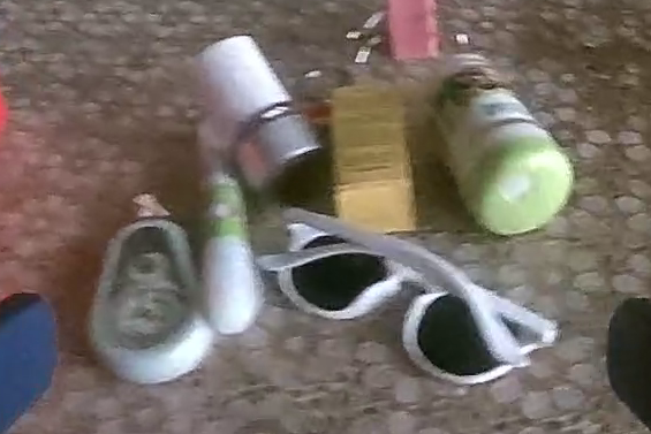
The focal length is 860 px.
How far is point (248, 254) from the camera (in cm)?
35.5
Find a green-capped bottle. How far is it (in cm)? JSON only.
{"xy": [499, 145], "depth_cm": 34.5}
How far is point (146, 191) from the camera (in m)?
0.417
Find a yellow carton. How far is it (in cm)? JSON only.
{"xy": [372, 151], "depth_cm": 37.4}
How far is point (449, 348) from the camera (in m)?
0.318
